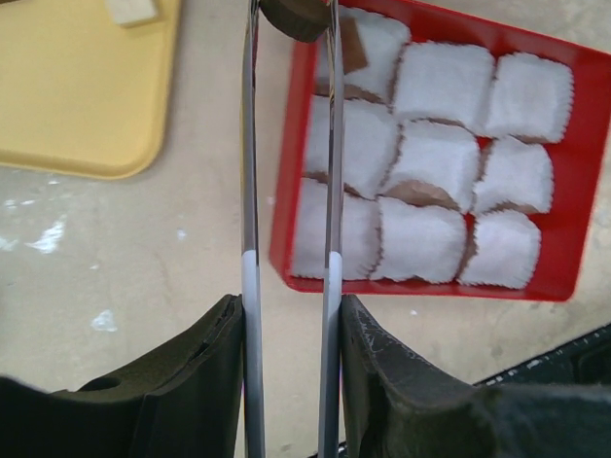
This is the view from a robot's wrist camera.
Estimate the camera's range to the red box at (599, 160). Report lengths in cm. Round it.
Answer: Roughly 33 cm
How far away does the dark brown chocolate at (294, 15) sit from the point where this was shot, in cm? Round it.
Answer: Roughly 15 cm
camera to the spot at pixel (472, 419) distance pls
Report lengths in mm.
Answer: Roughly 36 mm
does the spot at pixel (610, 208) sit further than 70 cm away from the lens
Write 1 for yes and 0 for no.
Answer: 0
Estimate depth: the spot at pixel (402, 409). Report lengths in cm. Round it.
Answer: Roughly 5 cm
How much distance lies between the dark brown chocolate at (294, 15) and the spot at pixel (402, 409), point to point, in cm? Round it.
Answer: Roughly 14 cm
